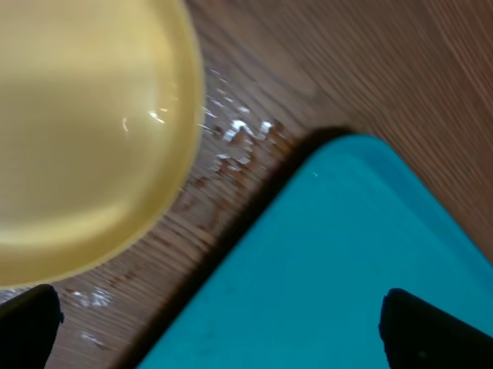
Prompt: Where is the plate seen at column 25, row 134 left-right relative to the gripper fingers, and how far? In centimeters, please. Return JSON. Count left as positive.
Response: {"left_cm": 10.2}

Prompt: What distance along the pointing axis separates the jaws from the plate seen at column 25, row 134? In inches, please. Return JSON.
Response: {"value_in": 3.8}

